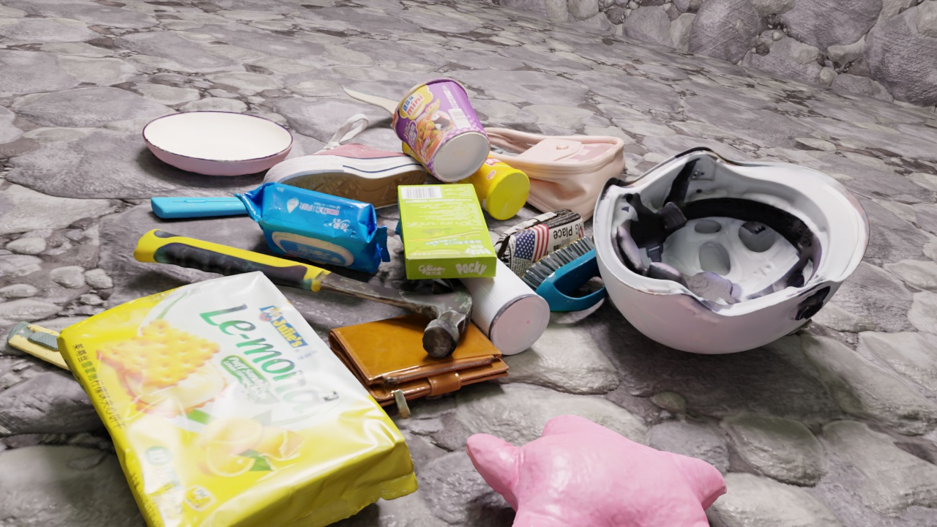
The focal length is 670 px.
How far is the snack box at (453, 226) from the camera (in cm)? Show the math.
Opposite edges: (401, 234), (490, 234)
Physical size across the line of sight ≈ 9.0 cm
Size in the image = 490 - 401 = 89 px
Depth = focal length × physical size / size in the image = 670 × 9.0 / 89 = 67.8 cm
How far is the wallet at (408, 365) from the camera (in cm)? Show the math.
Opposite edges: (345, 365), (508, 366)
Physical size across the line of sight ≈ 14.3 cm
Size in the image = √((508 - 345)² + (366 - 365)²) = 163 px
Depth = focal length × physical size / size in the image = 670 × 14.3 / 163 = 58.8 cm
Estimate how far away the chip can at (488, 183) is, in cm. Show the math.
Opposite edges: (404, 142), (508, 219)
Physical size across the line of sight ≈ 18.4 cm
Size in the image = √((508 - 404)² + (219 - 142)²) = 129 px
Depth = focal length × physical size / size in the image = 670 × 18.4 / 129 = 95.6 cm
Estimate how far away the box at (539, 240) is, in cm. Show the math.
Opposite edges: (505, 264), (578, 214)
Physical size across the line of sight ≈ 10.5 cm
Size in the image = √((578 - 505)² + (264 - 214)²) = 88 px
Depth = focal length × physical size / size in the image = 670 × 10.5 / 88 = 79.9 cm
